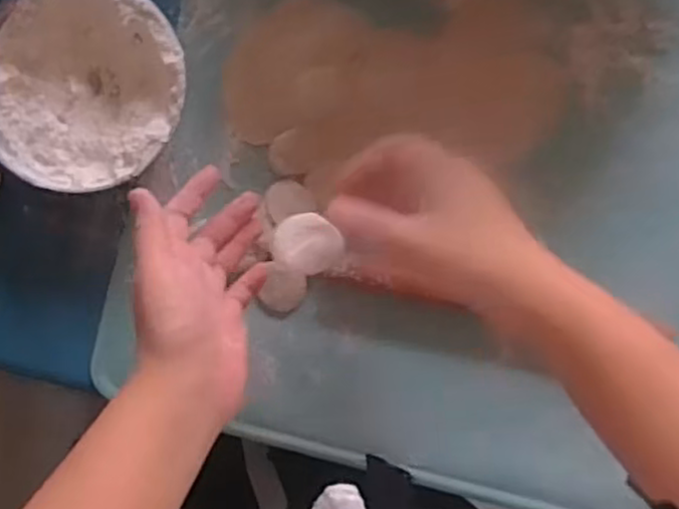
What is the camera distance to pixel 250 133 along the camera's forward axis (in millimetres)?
508

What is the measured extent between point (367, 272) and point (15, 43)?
28.7cm

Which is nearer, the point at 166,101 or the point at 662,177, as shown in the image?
the point at 166,101

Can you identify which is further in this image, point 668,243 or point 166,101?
point 668,243

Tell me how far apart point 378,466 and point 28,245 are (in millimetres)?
283

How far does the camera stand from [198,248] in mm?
427

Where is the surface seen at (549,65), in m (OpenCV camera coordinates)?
(0.142, -0.133, 0.539)

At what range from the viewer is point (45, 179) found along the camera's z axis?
45.1 centimetres

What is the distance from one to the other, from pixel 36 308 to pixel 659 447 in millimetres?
389

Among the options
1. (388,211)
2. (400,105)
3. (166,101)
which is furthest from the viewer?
(400,105)

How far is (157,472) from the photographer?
323 mm

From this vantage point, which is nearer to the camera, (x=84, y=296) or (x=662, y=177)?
(x=84, y=296)

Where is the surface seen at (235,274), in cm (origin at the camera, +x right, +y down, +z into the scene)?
(-6.7, 1.3, 45.6)

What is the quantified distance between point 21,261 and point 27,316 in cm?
4.0

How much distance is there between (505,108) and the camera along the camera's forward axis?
52.6cm

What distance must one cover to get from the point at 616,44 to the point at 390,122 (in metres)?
0.170

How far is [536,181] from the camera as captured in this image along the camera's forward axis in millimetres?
531

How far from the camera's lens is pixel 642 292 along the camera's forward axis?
0.552m

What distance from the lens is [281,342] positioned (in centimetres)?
52.3

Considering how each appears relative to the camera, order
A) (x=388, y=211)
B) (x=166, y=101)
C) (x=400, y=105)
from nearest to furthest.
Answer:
(x=388, y=211) < (x=166, y=101) < (x=400, y=105)

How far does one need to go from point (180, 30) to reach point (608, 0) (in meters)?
0.300

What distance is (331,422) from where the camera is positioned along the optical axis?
1.776ft

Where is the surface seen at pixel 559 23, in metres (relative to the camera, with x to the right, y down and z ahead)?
(0.150, -0.162, 0.541)
